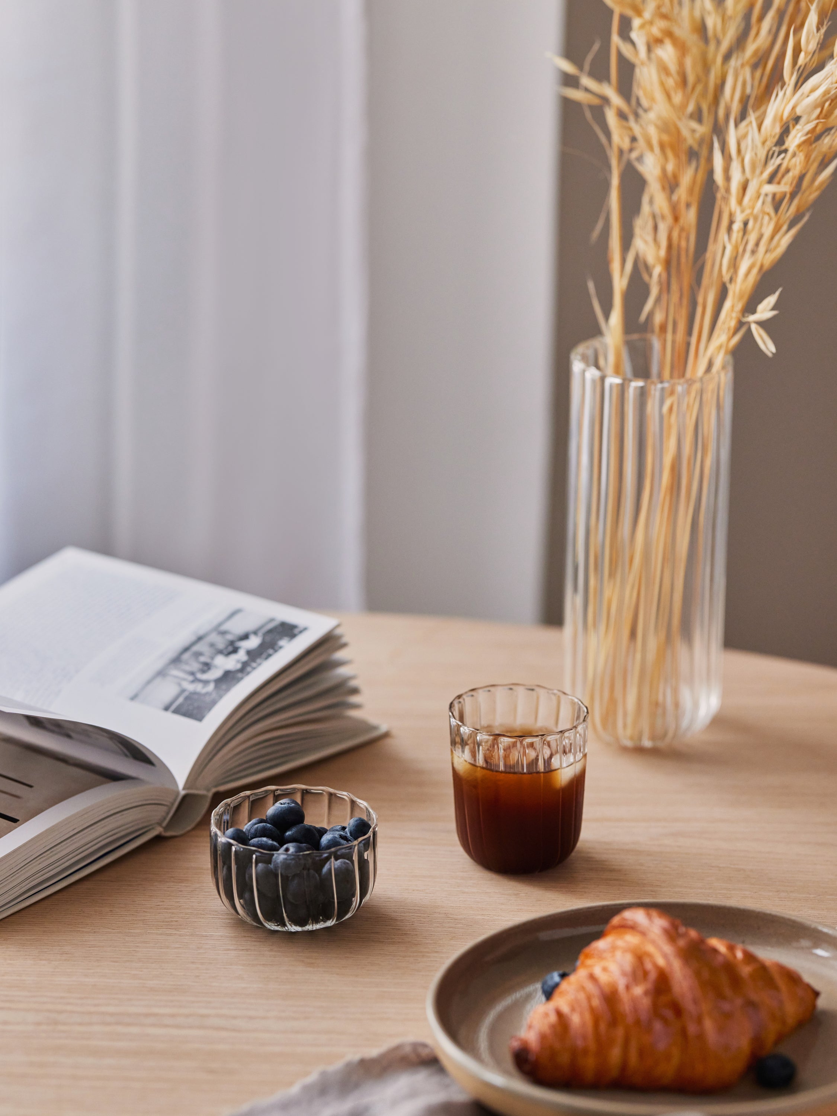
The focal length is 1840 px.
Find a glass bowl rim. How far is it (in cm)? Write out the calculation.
Pixel: (290, 787)
Opposite edges: (210, 818), (377, 816)
Apparent size = √((377 − 210)² + (818 − 816)²) = 167 px
Physical size ≈ 9.3 cm
Depth = focal length × physical size / apparent size = 1840 × 9.3 / 167 = 102.5 cm
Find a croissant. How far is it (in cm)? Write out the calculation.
Pixel: (661, 1010)
Opposite edges: (511, 1041), (817, 992)
Apparent size = √((817 − 511)² + (1041 − 992)²) = 310 px
Physical size ≈ 14.7 cm
Depth = focal length × physical size / apparent size = 1840 × 14.7 / 310 = 87.3 cm
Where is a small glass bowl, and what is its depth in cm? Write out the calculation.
Pixel: (292, 873)
Opposite edges: (210, 862), (375, 864)
Apparent size = √((375 − 210)² + (864 − 862)²) = 165 px
Physical size ≈ 9.1 cm
Depth = focal length × physical size / apparent size = 1840 × 9.1 / 165 = 101.5 cm
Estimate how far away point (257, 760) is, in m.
1.203
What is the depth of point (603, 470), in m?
1.205
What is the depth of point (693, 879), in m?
1.080
